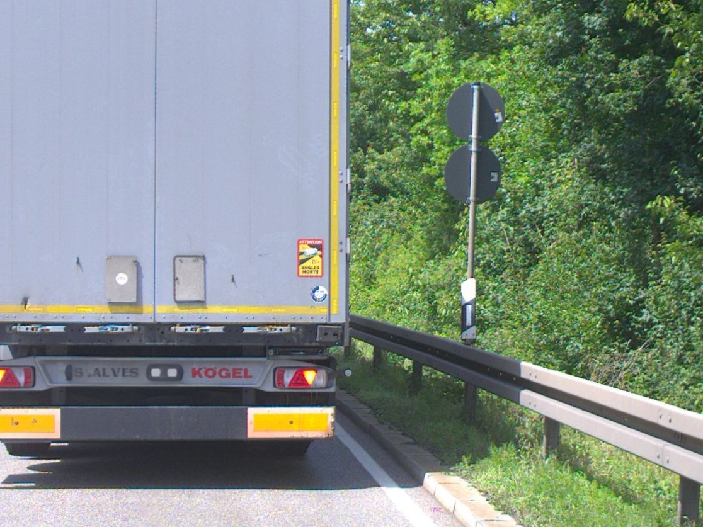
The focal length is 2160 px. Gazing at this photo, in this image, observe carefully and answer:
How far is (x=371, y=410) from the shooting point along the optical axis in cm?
2092

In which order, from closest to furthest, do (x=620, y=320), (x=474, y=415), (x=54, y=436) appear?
(x=54, y=436)
(x=474, y=415)
(x=620, y=320)

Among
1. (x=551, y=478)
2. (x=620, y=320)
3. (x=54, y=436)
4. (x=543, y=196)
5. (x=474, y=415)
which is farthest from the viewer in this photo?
(x=543, y=196)

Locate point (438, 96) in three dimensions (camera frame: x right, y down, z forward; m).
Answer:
(1.57, -2.98, 38.97)

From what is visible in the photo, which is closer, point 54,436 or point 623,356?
point 54,436

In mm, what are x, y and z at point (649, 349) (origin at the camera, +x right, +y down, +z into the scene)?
(3225, 930, 23535)

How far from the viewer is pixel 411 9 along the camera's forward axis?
1557 inches

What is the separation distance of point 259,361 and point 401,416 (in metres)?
3.89

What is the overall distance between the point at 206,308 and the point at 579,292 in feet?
30.8

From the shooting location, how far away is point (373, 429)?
19450mm

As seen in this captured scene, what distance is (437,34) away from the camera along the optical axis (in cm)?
3814

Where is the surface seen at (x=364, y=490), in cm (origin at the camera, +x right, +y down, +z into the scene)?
(9, 151, 1438)

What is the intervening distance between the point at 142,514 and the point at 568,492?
2.62m

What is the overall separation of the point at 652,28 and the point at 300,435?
8934mm

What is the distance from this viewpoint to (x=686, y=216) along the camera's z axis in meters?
19.2

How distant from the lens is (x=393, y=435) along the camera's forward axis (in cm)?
1819

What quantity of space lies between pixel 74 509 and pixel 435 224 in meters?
36.4

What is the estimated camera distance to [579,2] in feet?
77.7

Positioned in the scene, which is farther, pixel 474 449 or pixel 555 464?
pixel 474 449

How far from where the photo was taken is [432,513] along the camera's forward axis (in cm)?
1319

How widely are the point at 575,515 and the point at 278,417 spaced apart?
118 inches

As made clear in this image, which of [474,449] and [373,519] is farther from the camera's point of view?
[474,449]

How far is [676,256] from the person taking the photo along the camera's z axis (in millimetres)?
22271
